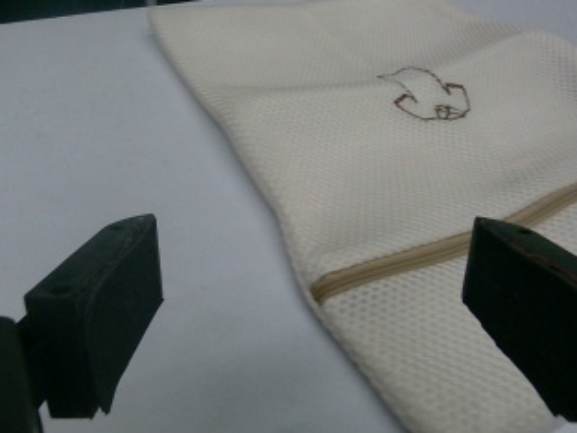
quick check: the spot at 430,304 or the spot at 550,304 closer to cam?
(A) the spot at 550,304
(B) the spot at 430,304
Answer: (A)
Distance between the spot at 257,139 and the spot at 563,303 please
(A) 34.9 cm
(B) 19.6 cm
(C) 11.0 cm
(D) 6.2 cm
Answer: (B)
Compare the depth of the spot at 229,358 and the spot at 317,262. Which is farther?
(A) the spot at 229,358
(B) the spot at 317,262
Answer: (B)
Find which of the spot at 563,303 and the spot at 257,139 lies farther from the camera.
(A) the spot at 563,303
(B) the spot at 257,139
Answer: (B)
